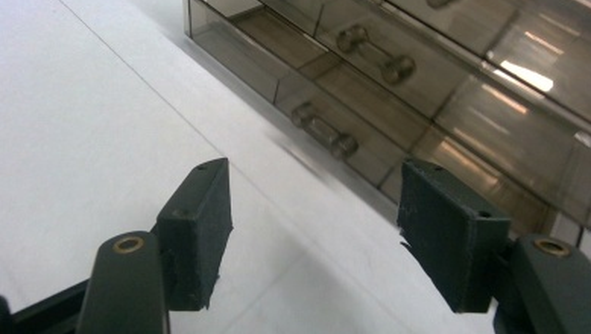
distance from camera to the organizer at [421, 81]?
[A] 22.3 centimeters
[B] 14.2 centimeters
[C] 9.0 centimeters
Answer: B
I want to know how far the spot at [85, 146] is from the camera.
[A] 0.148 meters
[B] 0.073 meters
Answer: A
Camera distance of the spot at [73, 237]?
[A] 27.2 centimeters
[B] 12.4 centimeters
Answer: B
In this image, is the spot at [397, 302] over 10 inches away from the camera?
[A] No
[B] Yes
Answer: A
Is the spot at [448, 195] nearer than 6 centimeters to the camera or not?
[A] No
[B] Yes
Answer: A
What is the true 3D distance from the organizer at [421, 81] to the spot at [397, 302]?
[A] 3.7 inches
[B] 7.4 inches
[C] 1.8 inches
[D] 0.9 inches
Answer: A
